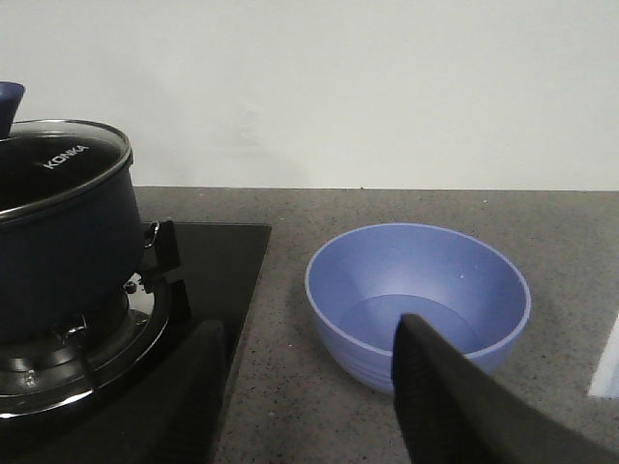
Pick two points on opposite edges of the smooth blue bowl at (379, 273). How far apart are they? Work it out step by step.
True span ≈ 14.2 cm
Opposite edges: (315, 323), (523, 278)
Span in pixels = √((523 − 315)² + (323 − 278)²) = 213 px
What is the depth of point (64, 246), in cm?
27.6
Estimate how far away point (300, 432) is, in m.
0.308
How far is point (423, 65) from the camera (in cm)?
54.8
